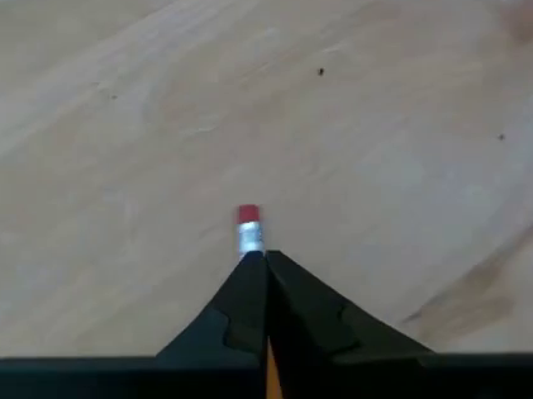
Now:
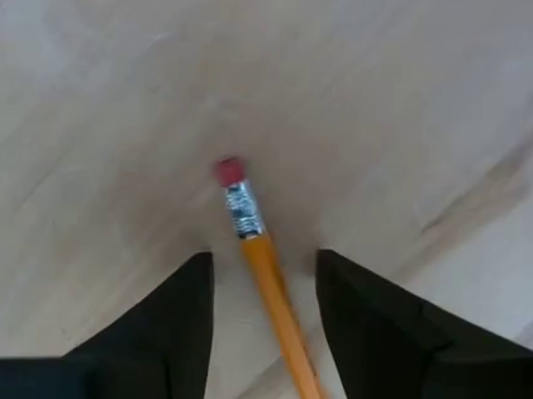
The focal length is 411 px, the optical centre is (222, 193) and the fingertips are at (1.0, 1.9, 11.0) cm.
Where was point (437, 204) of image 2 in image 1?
[418, 294]
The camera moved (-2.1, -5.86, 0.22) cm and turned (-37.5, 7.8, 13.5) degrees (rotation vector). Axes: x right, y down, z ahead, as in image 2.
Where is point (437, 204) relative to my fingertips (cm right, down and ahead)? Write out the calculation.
Same point in image 1: (418, 294)
Lens distortion: small
With the camera's turn undone = (418, 294) rotated by (37.5, -7.8, -13.5) degrees = (352, -29)
Shift in y = -29 − 204 = -233 px
Pixels from centre = -29 − 193 = -222 px
Depth = (focal length × move down − pixels from centre × move ahead) ÷ shift = (411 × (-5.86) − (-222) × 0.22) ÷ (-233) = (-2408.46 − (-48.84)) ÷ (-233) = -2359.62 ÷ (-233) = 10.1 cm
Right of the camera = (x − centre x) × depth ÷ focal length = (437 − 222) × 10.1 ÷ 411 = 5.3 cm
Down from the camera = (y − centre y) × depth ÷ focal length = (204 − 193) × 10.1 ÷ 411 = 0.3 cm
From the fingertips = (right, down, depth) − fingertips = (5.3, 0.3, 10.1) − (1.0, 1.9, 11.0) = (4.3, -1.6, -0.9) cm
Would closing now pinch that exact spot? no
